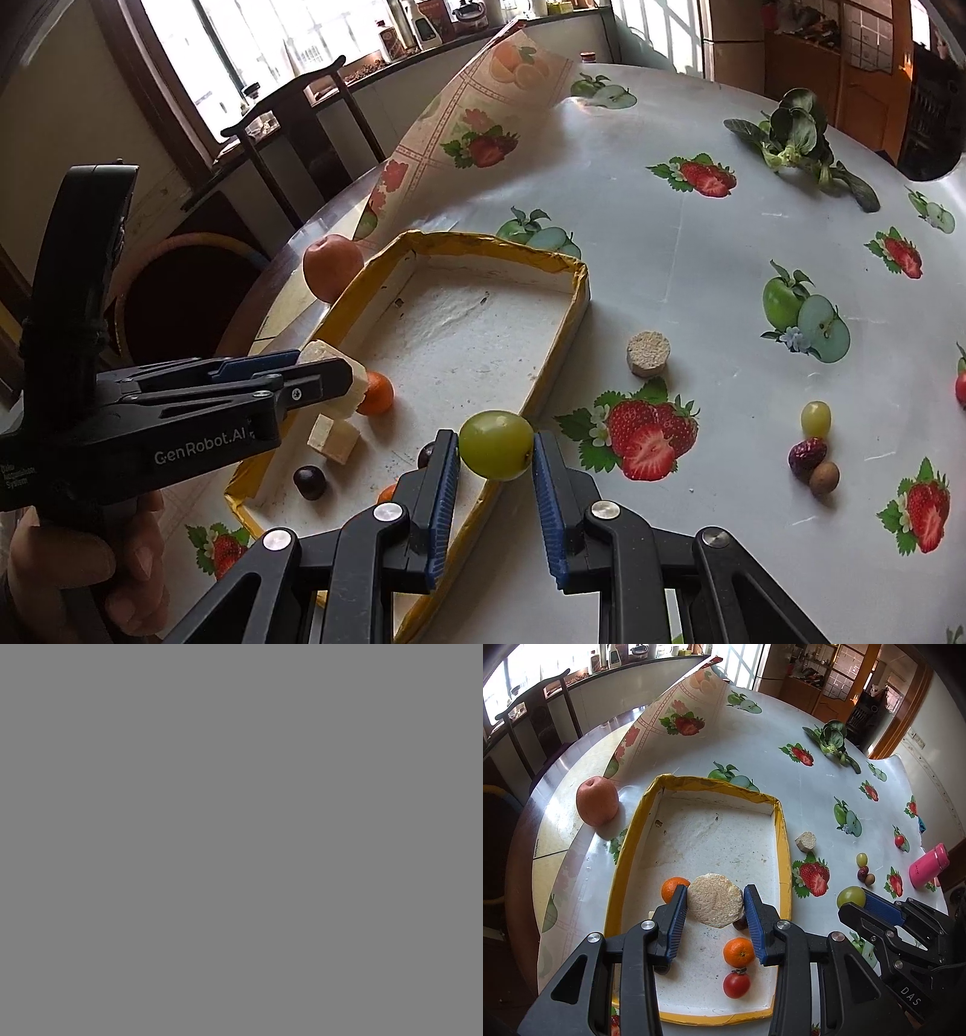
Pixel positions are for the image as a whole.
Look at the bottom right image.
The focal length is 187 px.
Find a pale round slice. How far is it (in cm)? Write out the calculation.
Position in the image: (714, 904)
Edges: (715, 873), (715, 928)
Size in pixels = 928 - 873 = 55 px
Actual size ≈ 3.6 cm
Distance = focal length · actual size / size in pixels = 187 · 3.6 / 55 = 12.2 cm
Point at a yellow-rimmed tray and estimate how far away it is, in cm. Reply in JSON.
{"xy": [782, 837], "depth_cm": 23.9}
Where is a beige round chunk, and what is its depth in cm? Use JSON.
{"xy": [806, 841], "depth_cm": 26.5}
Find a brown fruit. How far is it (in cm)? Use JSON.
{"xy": [870, 879], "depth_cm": 24.2}
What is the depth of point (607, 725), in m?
0.452
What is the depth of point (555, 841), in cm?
25.3
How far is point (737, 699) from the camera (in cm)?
36.6
